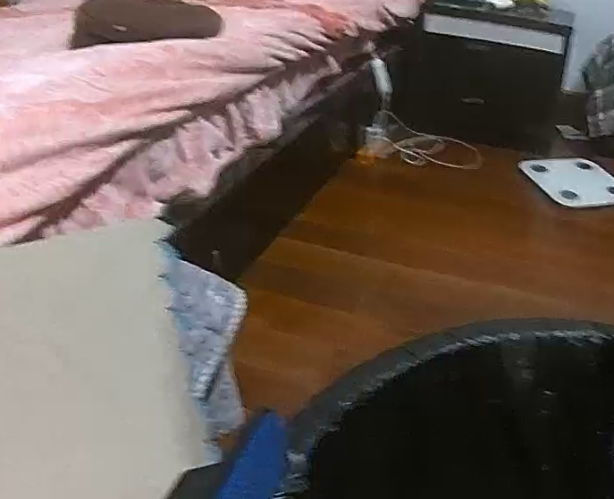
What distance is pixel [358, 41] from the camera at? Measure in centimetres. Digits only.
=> 147.0
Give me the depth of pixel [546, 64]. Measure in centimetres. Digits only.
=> 152.1
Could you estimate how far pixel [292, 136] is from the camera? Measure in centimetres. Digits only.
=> 123.4
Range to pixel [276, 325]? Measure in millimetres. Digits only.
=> 1065
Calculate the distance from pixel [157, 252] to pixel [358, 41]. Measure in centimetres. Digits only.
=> 123.6
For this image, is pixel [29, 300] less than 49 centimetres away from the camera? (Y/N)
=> Y.
